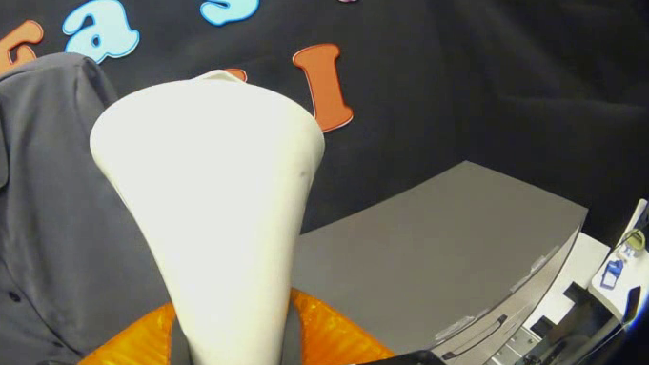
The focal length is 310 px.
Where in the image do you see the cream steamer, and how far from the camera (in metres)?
(211, 212), 0.100 metres

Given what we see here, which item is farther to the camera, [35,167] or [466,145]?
[466,145]

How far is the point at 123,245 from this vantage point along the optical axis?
9.45 inches

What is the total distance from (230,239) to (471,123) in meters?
1.275

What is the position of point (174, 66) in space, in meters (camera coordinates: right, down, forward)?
(-0.397, -0.374, 0.735)

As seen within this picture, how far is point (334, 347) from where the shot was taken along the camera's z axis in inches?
3.73

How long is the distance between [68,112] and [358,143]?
95.7 cm

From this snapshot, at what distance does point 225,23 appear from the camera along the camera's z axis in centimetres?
75.7

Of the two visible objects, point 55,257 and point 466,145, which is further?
point 466,145

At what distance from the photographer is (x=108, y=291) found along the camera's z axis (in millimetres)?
242

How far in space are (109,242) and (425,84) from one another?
117.8 centimetres

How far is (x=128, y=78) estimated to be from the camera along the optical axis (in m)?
0.683

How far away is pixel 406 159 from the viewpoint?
1.194m

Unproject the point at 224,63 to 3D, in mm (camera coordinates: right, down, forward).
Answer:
(-270, -393, 799)

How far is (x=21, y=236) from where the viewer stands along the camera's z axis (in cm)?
18.7

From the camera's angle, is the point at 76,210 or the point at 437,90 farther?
the point at 437,90

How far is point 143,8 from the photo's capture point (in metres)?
0.632

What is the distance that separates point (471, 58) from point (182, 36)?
1.019 metres
